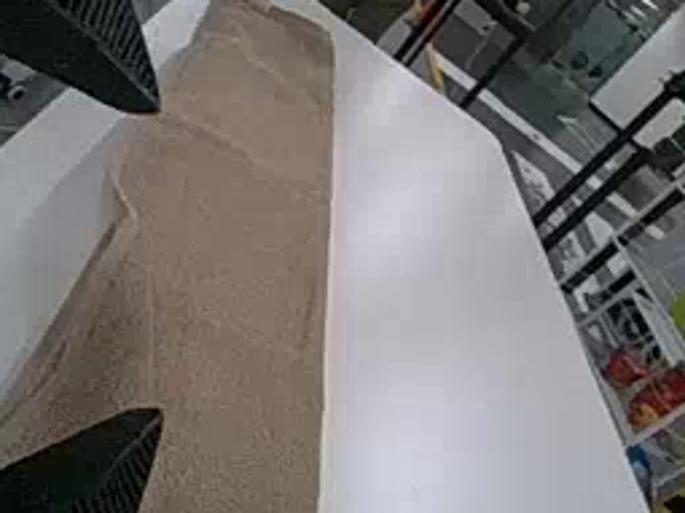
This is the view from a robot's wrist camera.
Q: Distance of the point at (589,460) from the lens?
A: 519 mm.
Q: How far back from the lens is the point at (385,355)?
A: 447 mm.
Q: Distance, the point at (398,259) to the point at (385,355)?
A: 141 mm.
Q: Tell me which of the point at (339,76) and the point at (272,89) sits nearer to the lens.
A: The point at (272,89).
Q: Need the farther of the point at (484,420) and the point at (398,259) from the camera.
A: The point at (398,259).
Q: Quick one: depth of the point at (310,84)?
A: 704 mm.
